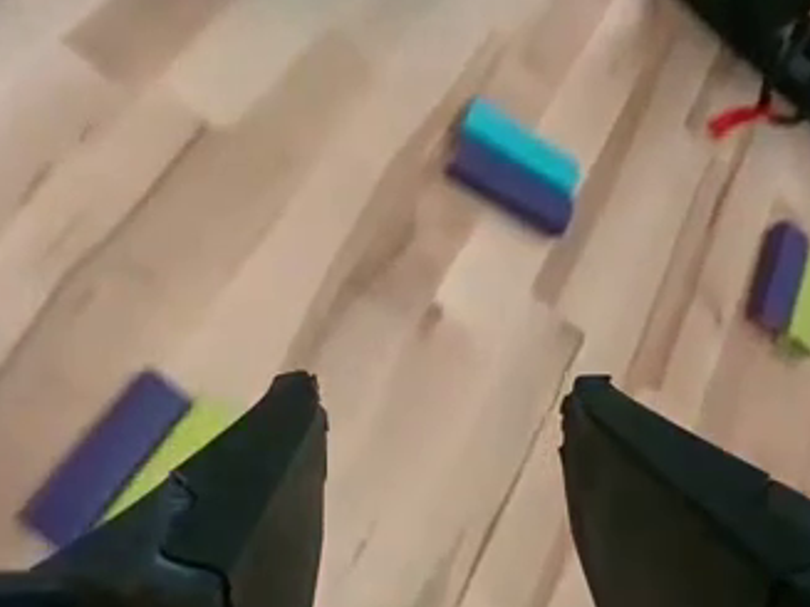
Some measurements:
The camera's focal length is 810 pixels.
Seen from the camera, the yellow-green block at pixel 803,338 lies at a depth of 51 cm.
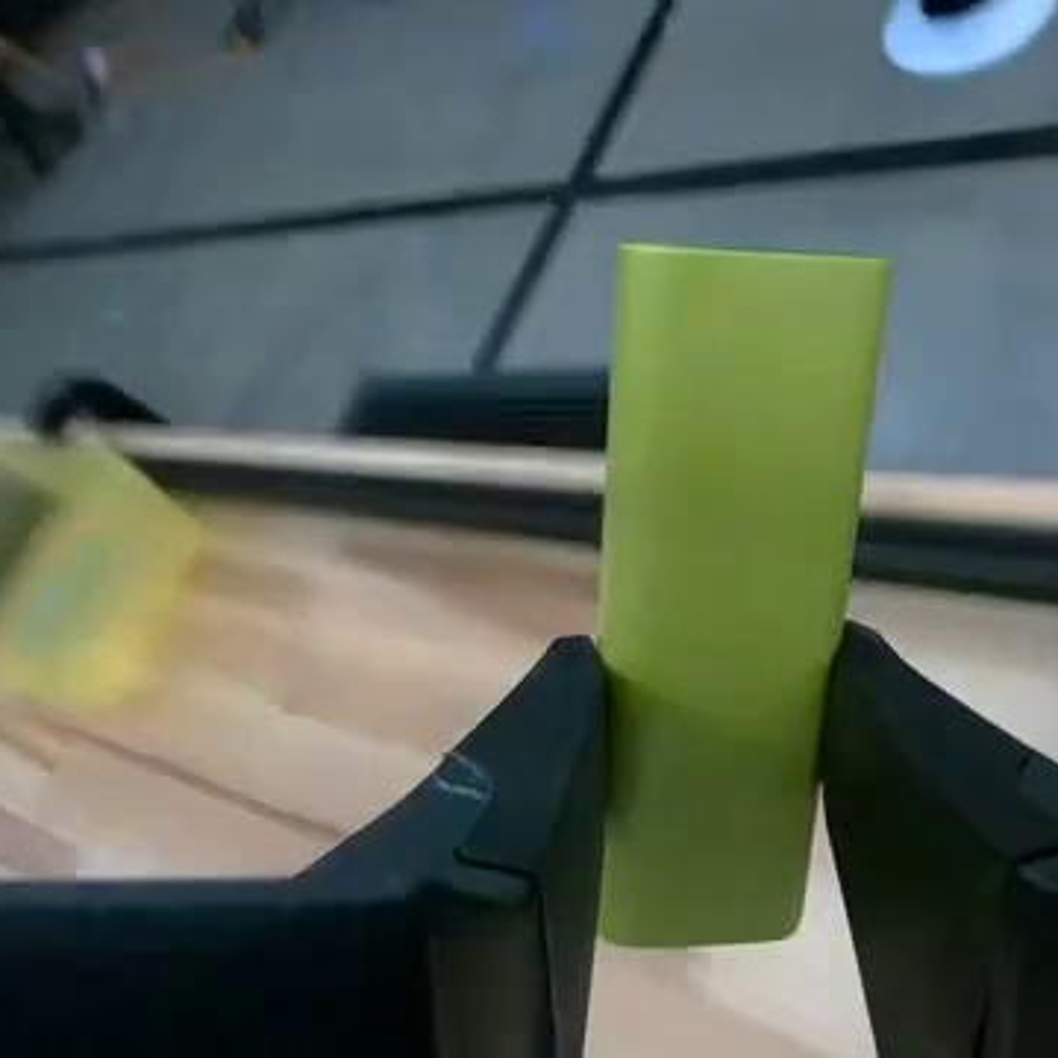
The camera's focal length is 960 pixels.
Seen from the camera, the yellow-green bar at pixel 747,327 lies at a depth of 9 cm.
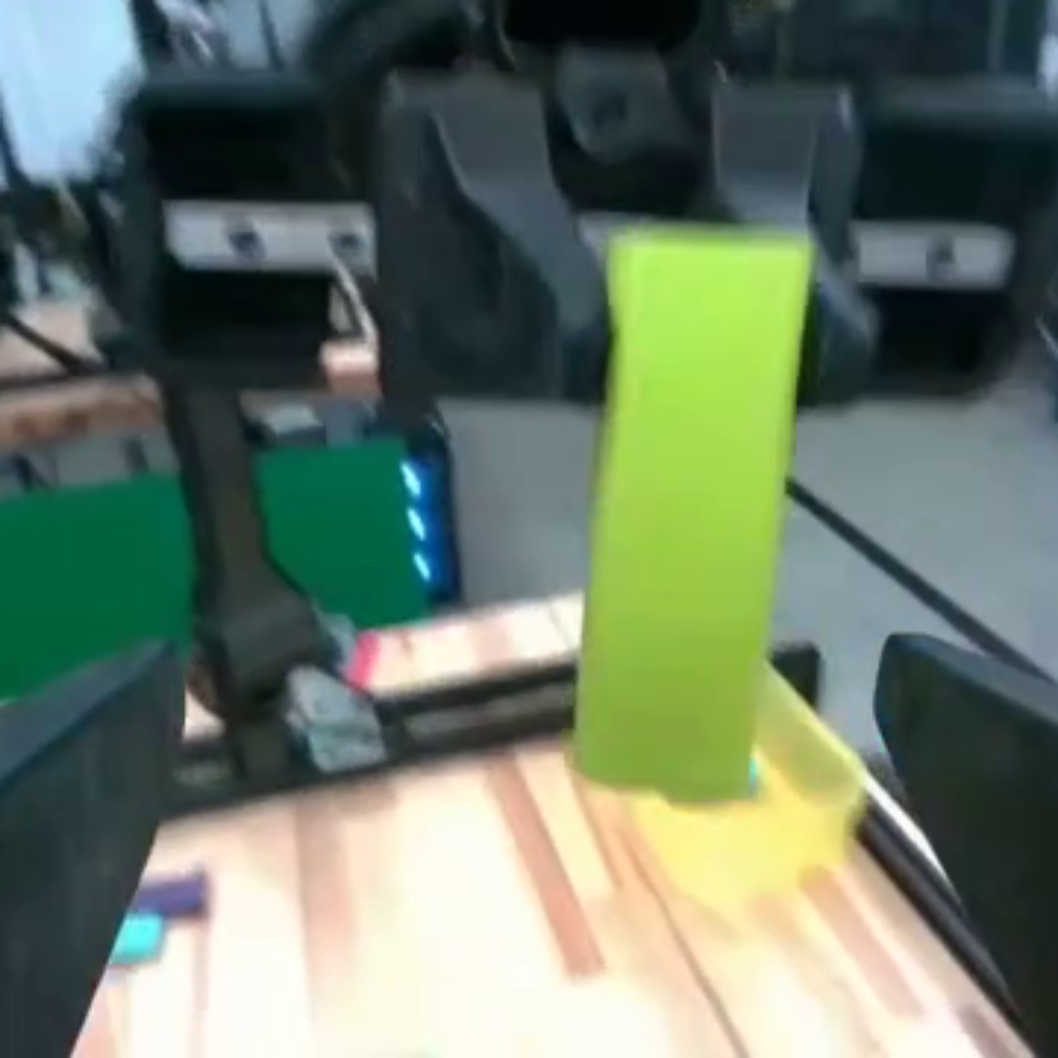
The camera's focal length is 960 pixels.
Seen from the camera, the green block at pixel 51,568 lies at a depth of 159 cm.
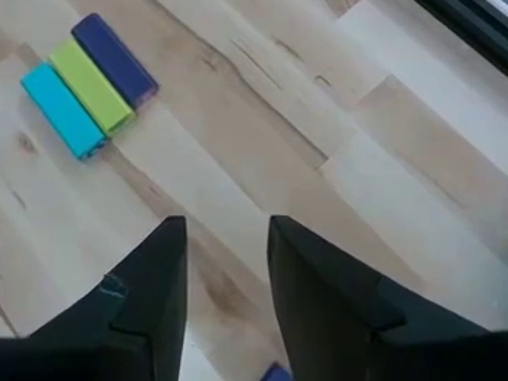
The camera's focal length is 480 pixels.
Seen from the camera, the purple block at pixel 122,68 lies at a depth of 34 cm.
